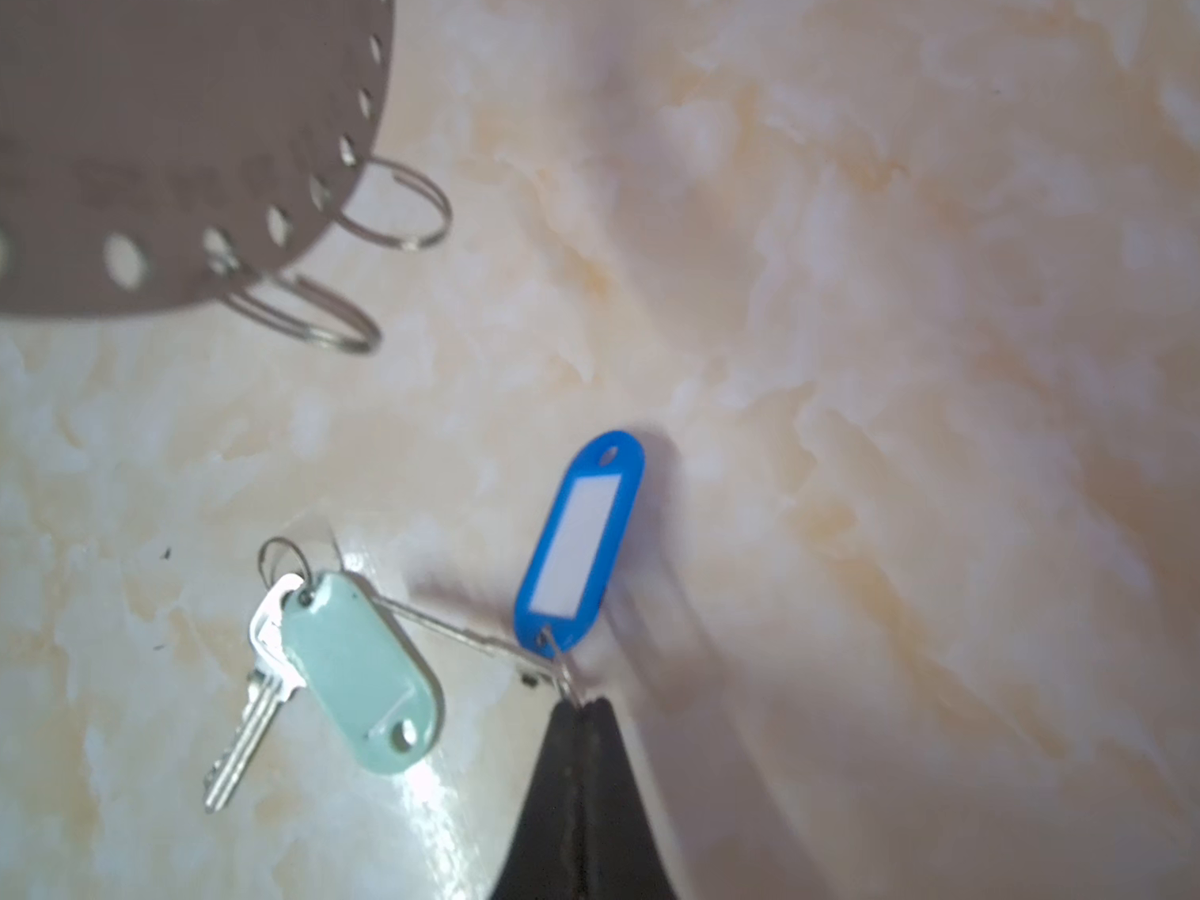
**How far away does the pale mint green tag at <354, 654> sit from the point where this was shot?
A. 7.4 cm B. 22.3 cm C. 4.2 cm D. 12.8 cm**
D. 12.8 cm

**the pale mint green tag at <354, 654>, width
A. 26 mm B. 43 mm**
A. 26 mm

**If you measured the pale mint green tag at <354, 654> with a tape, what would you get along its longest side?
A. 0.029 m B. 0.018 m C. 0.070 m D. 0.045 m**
D. 0.045 m

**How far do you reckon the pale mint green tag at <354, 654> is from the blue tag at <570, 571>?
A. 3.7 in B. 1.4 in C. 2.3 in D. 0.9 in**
C. 2.3 in

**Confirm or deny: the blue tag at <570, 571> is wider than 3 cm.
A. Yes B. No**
B. No

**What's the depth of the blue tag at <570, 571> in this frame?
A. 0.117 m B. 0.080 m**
A. 0.117 m

